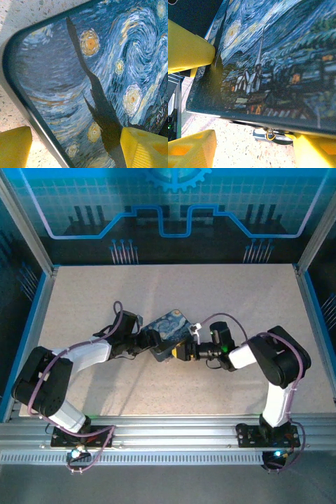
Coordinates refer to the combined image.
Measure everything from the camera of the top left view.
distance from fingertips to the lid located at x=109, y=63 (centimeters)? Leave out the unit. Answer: 5.2
